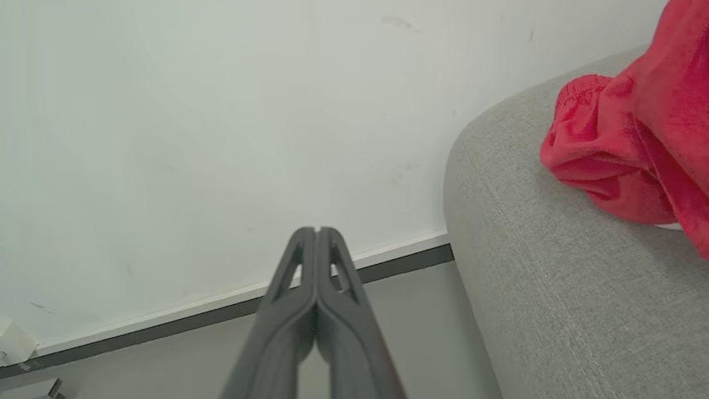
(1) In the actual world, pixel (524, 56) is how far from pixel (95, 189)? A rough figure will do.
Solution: ~28in
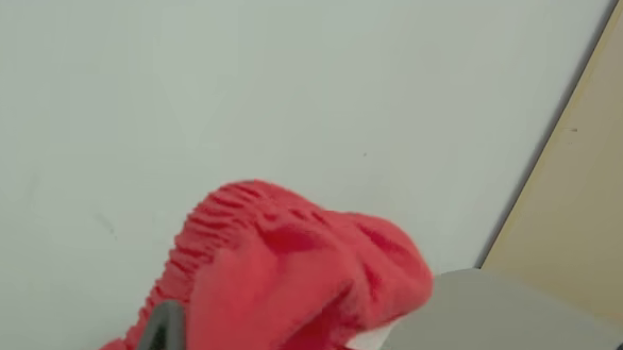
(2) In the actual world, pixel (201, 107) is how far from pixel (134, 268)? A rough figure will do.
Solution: ~9in
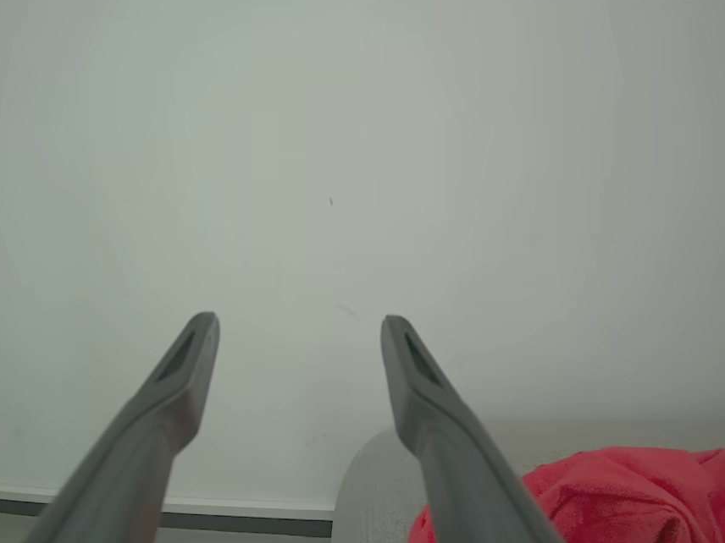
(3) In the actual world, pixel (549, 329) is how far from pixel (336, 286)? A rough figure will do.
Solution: ~12in
